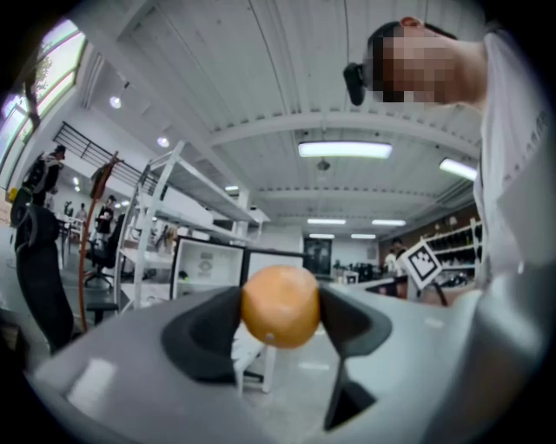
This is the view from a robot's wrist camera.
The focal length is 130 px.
how far away is the orange at (x=280, y=305) from the camera in this shot
Use m.
0.08 m.

What depth would a depth sensor at the camera report for the surface at (x=254, y=113), in m?
1.39 m.

What's the z-distance of the surface at (x=378, y=175) from the camera, in m?
2.17 m.

From the camera's viewpoint, is the surface at (x=228, y=337) closer in than the surface at (x=254, y=181)?
Yes.

Tell me the distance between the camera and the surface at (x=283, y=274). Use m.
0.09 m.

